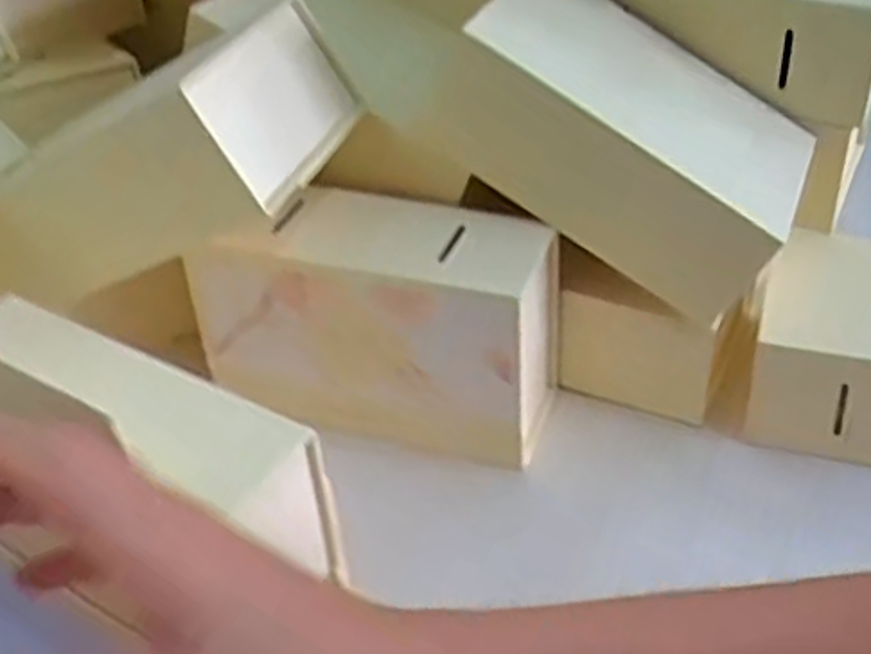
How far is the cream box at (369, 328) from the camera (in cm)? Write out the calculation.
Opposite edges: (185, 276), (556, 352)
Real size ≈ 17.4 cm
Size in the image = √((556 - 185)² + (352 - 276)²) = 379 px
Focal length ≈ 1030 px
Distance = focal length · real size / size in the image = 1030 · 17.4 / 379 = 47.3 cm
